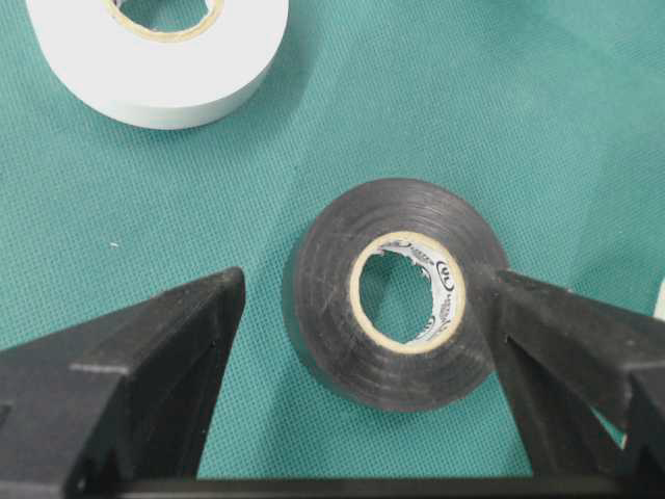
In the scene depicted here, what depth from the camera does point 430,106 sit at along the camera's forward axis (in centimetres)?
23.6

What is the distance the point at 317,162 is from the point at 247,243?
0.04 m

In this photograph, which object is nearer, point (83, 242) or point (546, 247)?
point (83, 242)

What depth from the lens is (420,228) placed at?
20.5 centimetres

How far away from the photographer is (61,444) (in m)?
0.08

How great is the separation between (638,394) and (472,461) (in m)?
0.14

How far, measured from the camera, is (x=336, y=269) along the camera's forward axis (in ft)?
0.64

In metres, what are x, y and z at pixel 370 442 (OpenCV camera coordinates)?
(0.013, 0.057, 0.209)

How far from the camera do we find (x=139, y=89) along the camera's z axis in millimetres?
190

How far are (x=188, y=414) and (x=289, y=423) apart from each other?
0.278ft

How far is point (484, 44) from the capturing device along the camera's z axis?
0.810 feet

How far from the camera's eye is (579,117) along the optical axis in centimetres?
25.2

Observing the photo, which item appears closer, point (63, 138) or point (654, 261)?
point (63, 138)

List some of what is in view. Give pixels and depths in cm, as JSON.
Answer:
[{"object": "black roll", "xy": [400, 290], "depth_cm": 21.9}]

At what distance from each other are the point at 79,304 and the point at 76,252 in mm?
15

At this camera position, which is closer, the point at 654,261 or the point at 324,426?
the point at 324,426

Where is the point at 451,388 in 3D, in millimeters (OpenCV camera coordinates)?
(36, 38, 198)

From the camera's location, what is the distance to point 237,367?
0.20m
